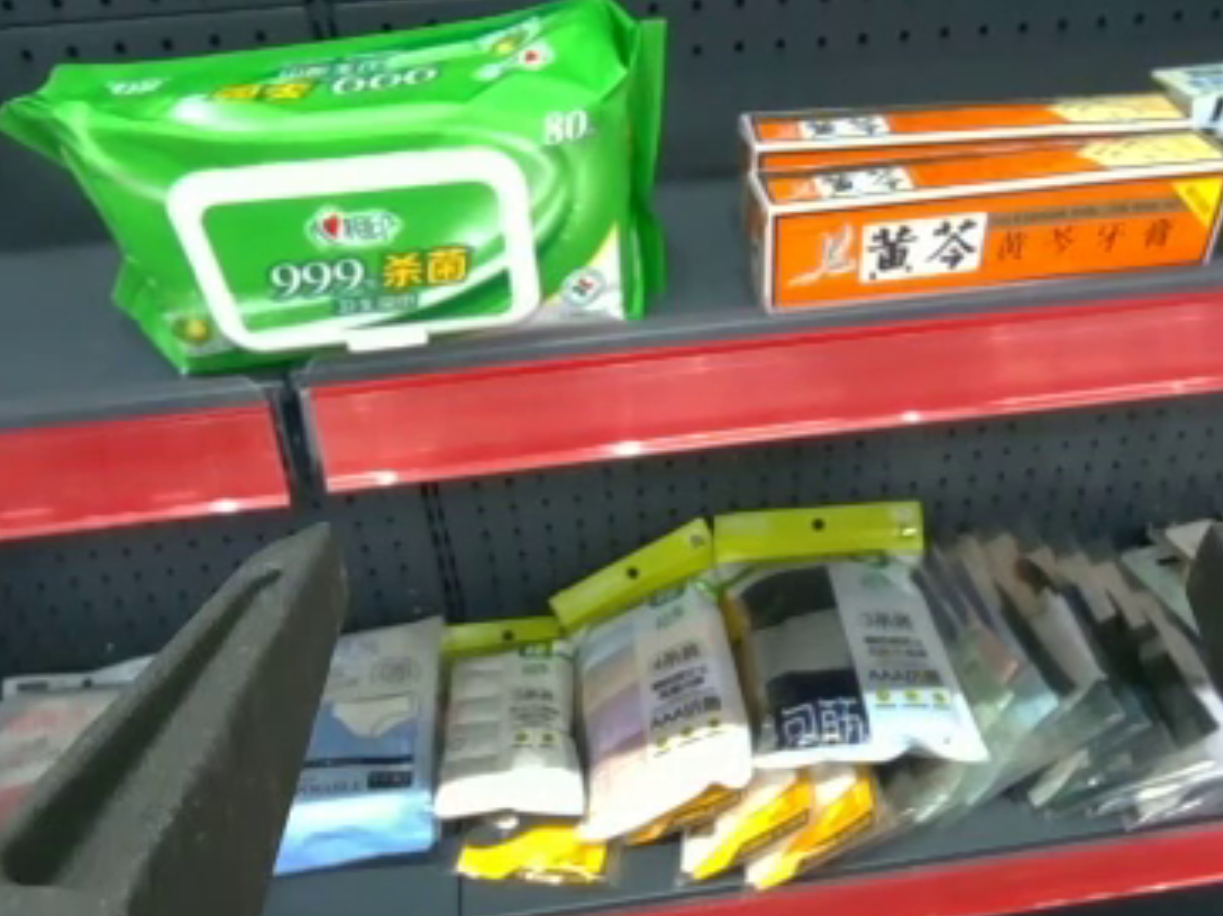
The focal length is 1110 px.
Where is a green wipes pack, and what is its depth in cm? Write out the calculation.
Location: (368, 193)
Edge pixels: (109, 222), (654, 151)
Apparent span = √((654 - 109)² + (222 - 151)²) = 550 px
True span ≈ 18.5 cm
Depth = focal length × true span / apparent span = 1110 × 18.5 / 550 = 37.3 cm
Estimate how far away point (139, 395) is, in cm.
41.6
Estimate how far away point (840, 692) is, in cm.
69.9
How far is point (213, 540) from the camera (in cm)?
80.3
